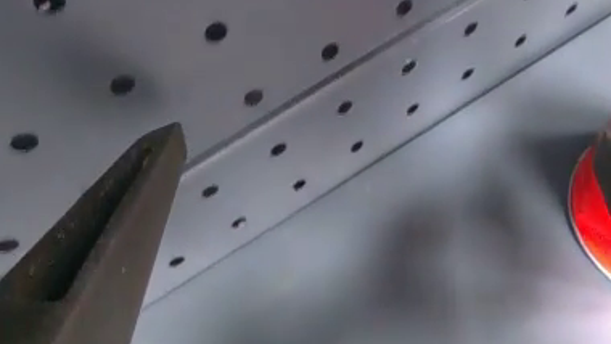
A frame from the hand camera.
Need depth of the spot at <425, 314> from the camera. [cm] Somewhere near 16.8 cm.
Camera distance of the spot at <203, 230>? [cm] The depth is 17.4 cm.
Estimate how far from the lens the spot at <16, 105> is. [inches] Estimated at 4.5 in.
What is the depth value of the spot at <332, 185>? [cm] It's 19.3 cm away.
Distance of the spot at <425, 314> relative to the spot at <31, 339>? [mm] Just about 122 mm.
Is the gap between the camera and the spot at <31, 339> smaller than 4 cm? no
